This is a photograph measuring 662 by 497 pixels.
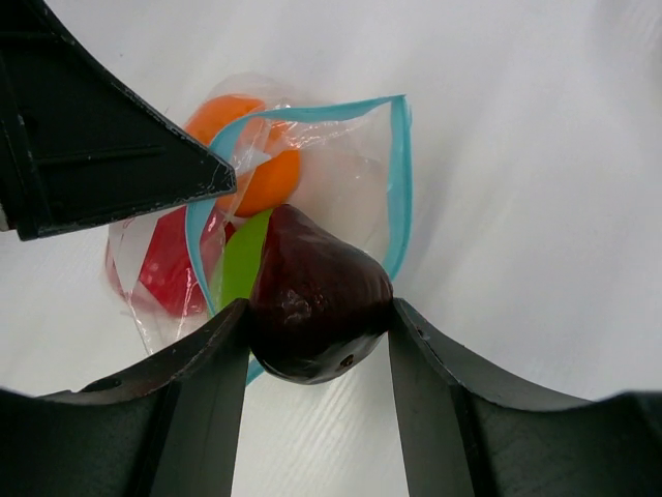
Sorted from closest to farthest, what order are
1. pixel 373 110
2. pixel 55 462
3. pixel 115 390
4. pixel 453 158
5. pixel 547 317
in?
pixel 55 462 → pixel 115 390 → pixel 547 317 → pixel 453 158 → pixel 373 110

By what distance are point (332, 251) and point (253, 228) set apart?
0.375 feet

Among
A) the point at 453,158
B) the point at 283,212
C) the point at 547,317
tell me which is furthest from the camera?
the point at 453,158

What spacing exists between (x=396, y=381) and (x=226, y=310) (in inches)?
2.34

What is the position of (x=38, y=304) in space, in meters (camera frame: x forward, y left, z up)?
(0.327, 0.238, -0.043)

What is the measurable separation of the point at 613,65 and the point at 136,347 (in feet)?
1.25

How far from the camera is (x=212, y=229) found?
0.21 meters

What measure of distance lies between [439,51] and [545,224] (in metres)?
0.15

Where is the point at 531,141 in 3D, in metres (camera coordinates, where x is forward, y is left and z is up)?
(0.262, -0.130, 0.072)

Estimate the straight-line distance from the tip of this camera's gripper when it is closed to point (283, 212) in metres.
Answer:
0.04

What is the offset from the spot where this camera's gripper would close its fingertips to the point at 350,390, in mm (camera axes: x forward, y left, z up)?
(103, -16, -66)

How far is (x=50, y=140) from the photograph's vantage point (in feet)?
0.44

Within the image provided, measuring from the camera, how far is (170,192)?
0.17 metres

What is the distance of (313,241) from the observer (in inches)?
5.28

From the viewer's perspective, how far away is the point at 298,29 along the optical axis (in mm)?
328

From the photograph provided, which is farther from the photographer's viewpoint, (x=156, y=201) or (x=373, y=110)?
(x=373, y=110)

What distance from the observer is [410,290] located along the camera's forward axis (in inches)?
10.14

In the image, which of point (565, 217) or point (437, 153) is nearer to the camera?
point (565, 217)

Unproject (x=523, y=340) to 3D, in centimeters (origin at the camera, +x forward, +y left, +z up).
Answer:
(23.5, -11.3, -5.1)

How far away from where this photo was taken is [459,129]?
0.28 meters

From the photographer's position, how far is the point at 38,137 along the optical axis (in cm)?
13.2

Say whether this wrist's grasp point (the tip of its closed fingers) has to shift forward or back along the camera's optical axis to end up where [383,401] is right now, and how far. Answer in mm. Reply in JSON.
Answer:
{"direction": "forward", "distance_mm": 97}

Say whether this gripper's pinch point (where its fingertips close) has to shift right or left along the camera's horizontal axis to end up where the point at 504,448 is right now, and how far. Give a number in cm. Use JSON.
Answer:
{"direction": "right", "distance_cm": 2.7}

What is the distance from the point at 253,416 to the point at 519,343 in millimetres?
172

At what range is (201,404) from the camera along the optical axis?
0.08m

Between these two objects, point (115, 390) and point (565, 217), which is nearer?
point (115, 390)

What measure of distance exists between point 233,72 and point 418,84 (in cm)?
15.2
